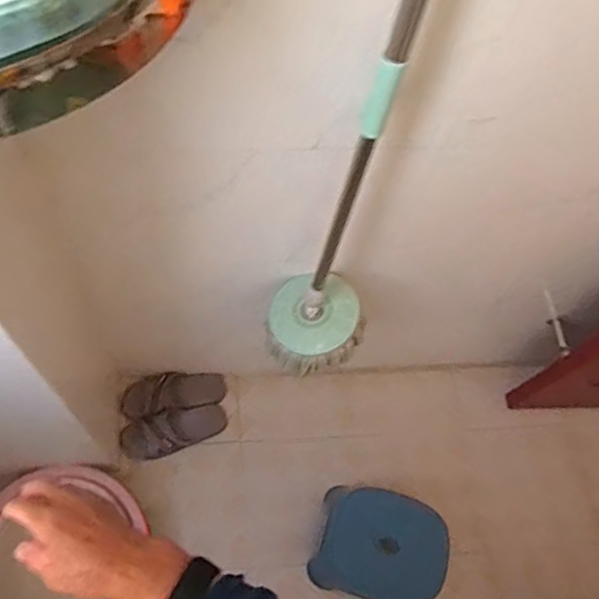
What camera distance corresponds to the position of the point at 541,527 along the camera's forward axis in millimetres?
1538

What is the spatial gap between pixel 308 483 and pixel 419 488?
1.094 feet

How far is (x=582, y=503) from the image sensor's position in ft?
4.99

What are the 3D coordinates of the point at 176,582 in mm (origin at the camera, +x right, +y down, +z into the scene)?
(-100, 229, 465)

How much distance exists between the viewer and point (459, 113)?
29.48 inches

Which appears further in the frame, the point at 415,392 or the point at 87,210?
the point at 415,392

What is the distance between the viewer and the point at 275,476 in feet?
4.92

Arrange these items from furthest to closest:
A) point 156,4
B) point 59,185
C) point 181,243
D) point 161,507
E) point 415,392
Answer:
point 415,392 → point 161,507 → point 181,243 → point 59,185 → point 156,4

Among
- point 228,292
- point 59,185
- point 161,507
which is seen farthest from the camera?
point 161,507

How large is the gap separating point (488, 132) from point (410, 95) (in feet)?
0.46

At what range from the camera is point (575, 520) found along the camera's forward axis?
151.7 centimetres

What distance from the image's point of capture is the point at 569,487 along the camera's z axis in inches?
60.58

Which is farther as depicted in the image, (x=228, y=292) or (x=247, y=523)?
(x=247, y=523)

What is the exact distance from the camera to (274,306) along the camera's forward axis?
1071 millimetres

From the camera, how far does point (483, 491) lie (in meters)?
1.60

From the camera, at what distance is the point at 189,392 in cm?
149.6

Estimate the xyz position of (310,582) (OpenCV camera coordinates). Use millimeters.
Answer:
(22, 673, 1393)

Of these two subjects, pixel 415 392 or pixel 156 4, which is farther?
pixel 415 392

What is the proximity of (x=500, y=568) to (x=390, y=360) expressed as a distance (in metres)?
0.59

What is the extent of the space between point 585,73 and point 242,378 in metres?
1.06

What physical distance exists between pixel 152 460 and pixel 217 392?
0.776 ft

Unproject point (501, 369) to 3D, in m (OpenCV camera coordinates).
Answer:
(0.527, 0.186, 1.598)

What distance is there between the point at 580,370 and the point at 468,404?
30.6cm
